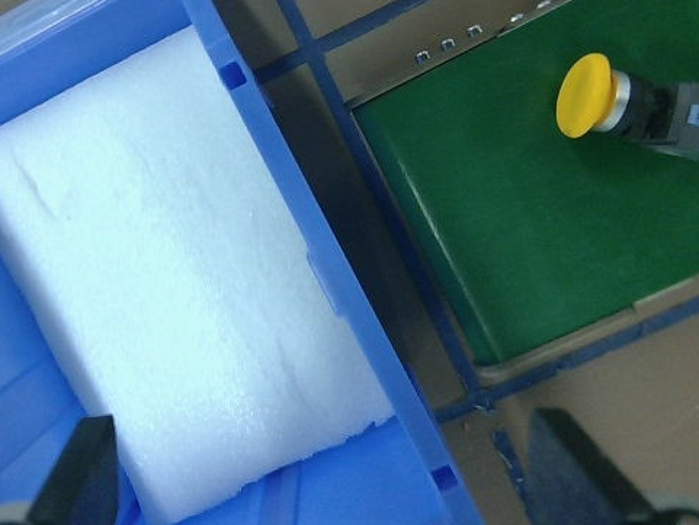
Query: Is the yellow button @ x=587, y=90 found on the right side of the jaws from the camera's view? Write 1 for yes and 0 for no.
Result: 1
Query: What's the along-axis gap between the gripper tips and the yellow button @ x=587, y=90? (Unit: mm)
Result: 166 mm.
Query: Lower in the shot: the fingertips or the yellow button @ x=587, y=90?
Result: The fingertips.
